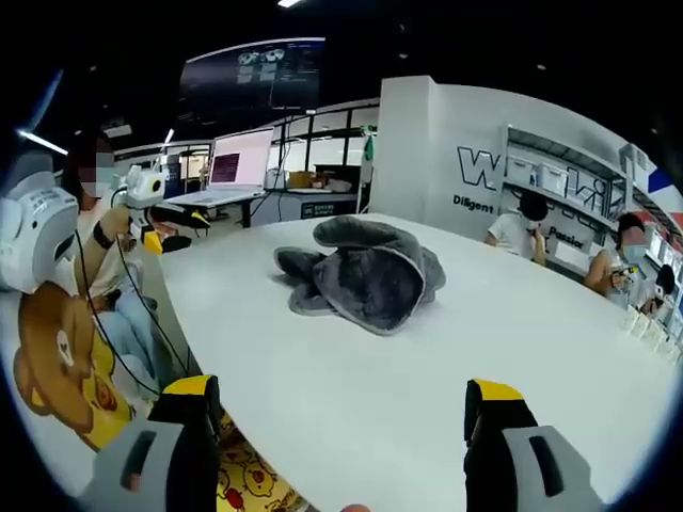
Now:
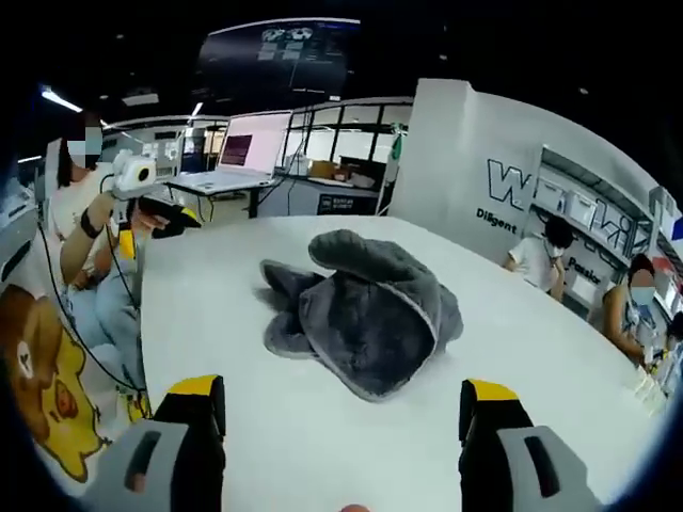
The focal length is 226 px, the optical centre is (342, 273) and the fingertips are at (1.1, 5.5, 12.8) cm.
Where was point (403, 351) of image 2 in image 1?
[401, 294]
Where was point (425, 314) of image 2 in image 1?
[411, 260]
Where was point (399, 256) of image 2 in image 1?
[386, 227]
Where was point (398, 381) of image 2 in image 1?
[401, 317]
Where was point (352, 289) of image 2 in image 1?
[354, 255]
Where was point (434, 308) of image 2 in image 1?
[418, 257]
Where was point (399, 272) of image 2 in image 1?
[387, 236]
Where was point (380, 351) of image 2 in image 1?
[384, 298]
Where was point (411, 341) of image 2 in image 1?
[406, 285]
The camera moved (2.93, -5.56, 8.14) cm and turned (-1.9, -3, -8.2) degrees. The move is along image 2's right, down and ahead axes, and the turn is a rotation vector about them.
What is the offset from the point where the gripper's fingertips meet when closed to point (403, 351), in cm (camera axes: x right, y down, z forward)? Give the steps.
Match in image 1: (401, 294)
Lens distortion: too large to triangulate
Estimated depth: about 23.7 cm
Right of the camera: about 6.9 cm
Down from the camera: about 8.9 cm
Offset = (right, down, depth) - fingertips = (6.9, 8.9, 23.7) - (1.1, 5.5, 12.8) = (5.8, 3.4, 10.9) cm
Between the fingers? no
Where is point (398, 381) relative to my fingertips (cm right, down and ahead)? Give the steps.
Match in image 1: (401, 317)
Lens distortion: too large to triangulate
Estimated depth: about 23.3 cm
Right of the camera: about 6.5 cm
Down from the camera: about 12.5 cm
Offset = (right, down, depth) - fingertips = (6.5, 12.5, 23.3) - (1.1, 5.5, 12.8) = (5.4, 7.0, 10.5) cm
Between the fingers? no
